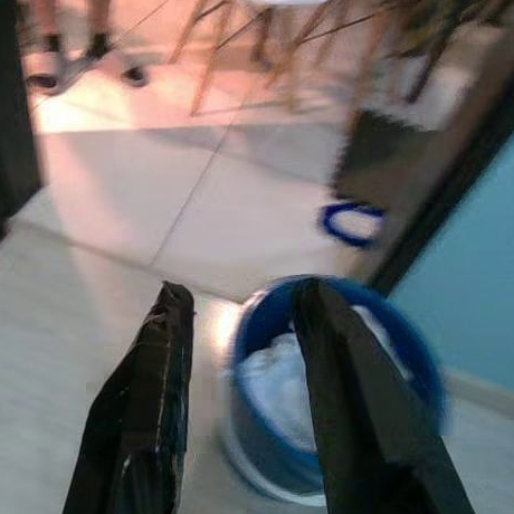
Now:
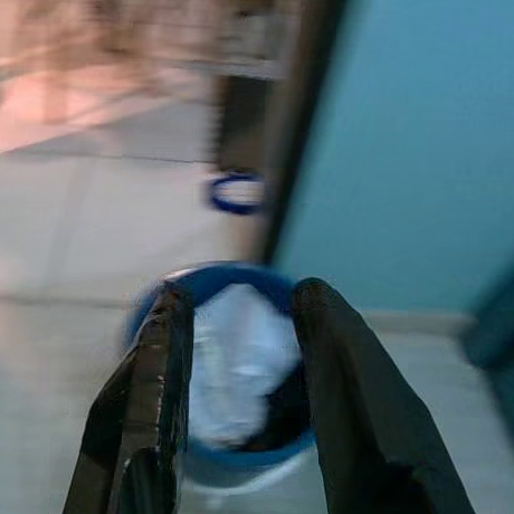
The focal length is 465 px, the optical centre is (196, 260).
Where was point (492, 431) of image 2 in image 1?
out of view
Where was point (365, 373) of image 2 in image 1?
on the gripper
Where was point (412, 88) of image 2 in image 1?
out of view
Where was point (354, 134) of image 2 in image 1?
[513, 190]
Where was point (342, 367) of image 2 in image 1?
on the gripper
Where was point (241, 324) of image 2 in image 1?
hidden
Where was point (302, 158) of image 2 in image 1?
[446, 200]
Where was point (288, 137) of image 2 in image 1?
[437, 178]
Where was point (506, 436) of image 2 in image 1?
out of view
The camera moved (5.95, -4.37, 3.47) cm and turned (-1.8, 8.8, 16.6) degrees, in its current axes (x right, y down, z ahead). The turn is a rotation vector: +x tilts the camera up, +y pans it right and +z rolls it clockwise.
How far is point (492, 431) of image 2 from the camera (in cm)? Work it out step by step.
Same point in image 1: out of view, so can't triangulate
Estimated depth ≈ 86.7 cm
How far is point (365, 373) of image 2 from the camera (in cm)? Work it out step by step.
Same point in image 1: it moves with the camera, so can't triangulate
Estimated depth ≈ 7.3 cm
